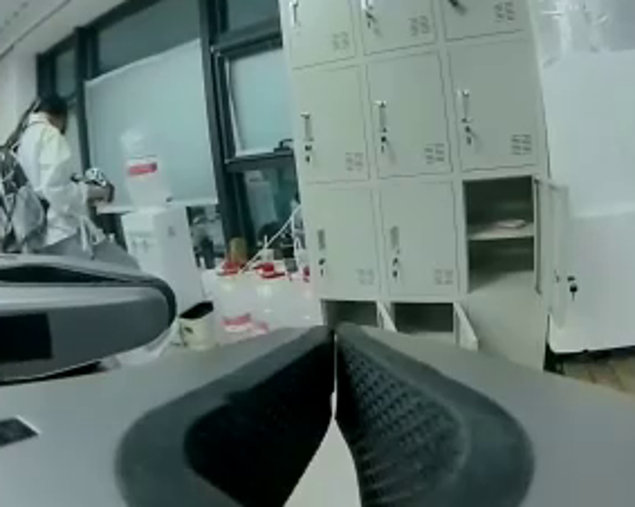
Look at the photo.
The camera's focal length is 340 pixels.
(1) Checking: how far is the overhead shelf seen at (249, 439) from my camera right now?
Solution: This photo doesn't show any overhead shelf.
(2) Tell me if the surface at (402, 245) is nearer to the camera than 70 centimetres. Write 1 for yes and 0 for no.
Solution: 0
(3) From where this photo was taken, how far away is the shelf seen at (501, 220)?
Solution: The shelf seen at (501, 220) sits about 130 centimetres away.
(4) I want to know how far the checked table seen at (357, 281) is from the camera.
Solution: I'd need a view that shows the checked table, and this one doesn't.
